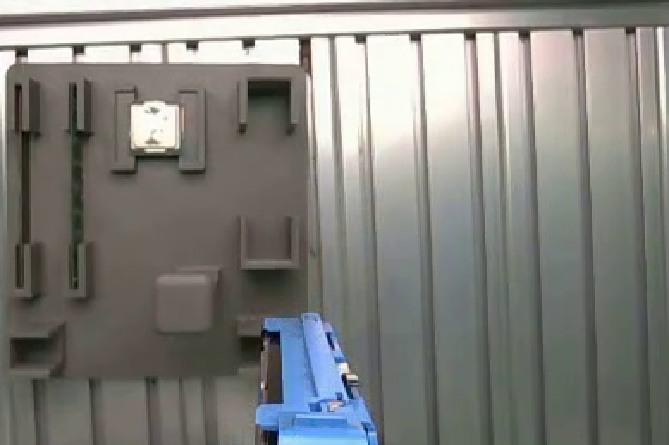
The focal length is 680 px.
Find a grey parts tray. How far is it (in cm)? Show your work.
Location: (159, 181)
Edges: (157, 66), (157, 375)
Apparent span = 375 - 66 = 309 px
Physical span ≈ 21.6 cm
Depth = focal length * physical span / apparent span = 680 * 21.6 / 309 = 47.5 cm
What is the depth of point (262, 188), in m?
0.477
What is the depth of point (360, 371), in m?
0.490
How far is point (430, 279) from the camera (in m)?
0.492
